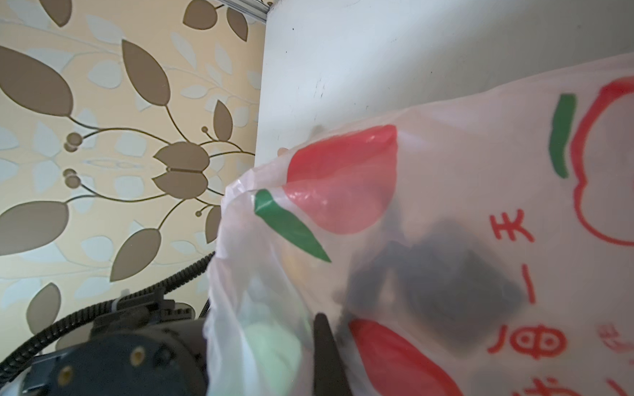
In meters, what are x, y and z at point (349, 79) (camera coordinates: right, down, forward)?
(0.051, -0.174, 0.381)

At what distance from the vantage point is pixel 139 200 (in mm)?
650

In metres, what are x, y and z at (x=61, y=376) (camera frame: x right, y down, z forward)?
(-0.093, 0.060, 0.086)

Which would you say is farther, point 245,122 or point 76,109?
point 245,122

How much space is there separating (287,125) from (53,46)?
544 millimetres

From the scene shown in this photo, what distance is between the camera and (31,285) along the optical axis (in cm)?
55.4

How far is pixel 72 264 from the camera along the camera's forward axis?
590 mm

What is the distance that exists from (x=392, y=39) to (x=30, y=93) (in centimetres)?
74.6

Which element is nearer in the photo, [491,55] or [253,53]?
[491,55]

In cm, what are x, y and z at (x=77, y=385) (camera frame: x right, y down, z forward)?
(-8.6, 6.2, 8.5)

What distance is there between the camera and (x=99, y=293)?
63.2 cm

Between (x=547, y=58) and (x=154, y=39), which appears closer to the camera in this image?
(x=547, y=58)

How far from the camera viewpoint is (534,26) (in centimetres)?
20.8

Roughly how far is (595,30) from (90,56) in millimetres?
849

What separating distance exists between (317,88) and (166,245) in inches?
23.98

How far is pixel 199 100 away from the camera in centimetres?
69.9

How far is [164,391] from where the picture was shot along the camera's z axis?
0.272 feet

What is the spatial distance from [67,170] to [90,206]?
0.092 meters

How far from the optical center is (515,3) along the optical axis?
0.717 ft

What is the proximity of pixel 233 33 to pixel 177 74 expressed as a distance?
21.1cm

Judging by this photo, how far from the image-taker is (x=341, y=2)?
0.402 metres

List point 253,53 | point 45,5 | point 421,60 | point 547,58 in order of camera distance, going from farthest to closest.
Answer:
1. point 253,53
2. point 45,5
3. point 421,60
4. point 547,58

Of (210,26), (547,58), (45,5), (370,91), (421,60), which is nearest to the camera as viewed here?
(547,58)
